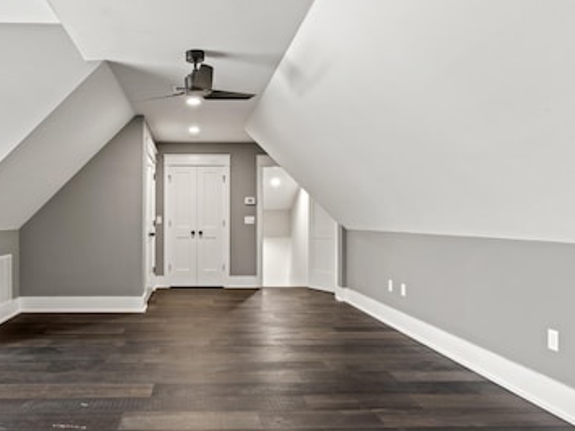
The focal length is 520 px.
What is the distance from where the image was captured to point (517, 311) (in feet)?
12.1

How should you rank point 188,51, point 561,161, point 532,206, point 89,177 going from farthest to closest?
point 89,177 > point 188,51 > point 532,206 > point 561,161

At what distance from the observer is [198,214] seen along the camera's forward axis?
28.0ft

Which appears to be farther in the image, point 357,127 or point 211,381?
point 357,127

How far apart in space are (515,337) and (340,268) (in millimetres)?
3833

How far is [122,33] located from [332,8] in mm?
1405

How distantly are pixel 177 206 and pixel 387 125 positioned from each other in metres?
5.32

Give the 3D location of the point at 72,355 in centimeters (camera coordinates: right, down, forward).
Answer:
(-176, 115, 399)

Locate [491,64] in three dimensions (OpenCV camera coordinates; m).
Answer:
(0.90, -0.69, 2.56)

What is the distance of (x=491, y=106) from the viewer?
2797mm

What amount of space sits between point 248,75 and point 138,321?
2862 millimetres

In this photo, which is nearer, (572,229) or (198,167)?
(572,229)

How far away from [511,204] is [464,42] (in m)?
1.21

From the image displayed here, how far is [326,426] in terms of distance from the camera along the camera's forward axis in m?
2.84

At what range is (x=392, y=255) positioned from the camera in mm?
5817

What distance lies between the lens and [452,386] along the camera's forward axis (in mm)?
3686

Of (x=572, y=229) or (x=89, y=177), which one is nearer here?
(x=572, y=229)

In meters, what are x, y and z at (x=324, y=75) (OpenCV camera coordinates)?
(0.25, -1.02, 3.90)

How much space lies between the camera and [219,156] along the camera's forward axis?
8574 mm

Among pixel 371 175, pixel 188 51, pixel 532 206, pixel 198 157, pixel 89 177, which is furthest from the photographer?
pixel 198 157

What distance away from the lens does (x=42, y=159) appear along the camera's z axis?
4507 millimetres

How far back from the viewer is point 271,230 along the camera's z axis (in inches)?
438

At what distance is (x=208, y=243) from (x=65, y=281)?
2.92 m
